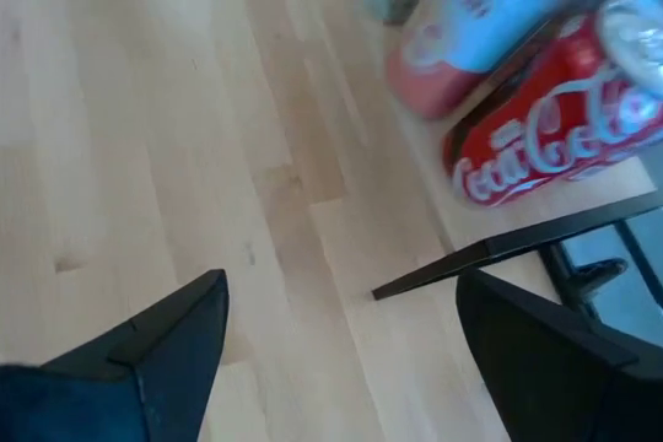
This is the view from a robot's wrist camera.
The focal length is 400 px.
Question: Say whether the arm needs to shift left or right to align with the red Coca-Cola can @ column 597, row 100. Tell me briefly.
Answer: Right for the red Coca-Cola can @ column 597, row 100.

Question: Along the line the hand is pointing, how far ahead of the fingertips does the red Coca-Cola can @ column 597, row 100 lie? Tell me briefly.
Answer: 8.3 cm ahead.

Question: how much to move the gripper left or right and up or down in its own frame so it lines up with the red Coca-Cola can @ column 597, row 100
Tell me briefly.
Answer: Go 11.7 cm to the right and 4.4 cm up.

